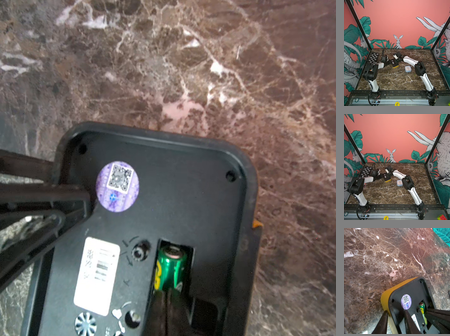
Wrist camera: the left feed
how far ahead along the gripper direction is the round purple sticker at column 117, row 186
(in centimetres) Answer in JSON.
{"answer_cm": 2.9}

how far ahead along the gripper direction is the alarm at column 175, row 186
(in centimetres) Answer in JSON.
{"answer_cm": 2.4}

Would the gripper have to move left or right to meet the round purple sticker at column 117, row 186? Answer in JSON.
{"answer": "left"}

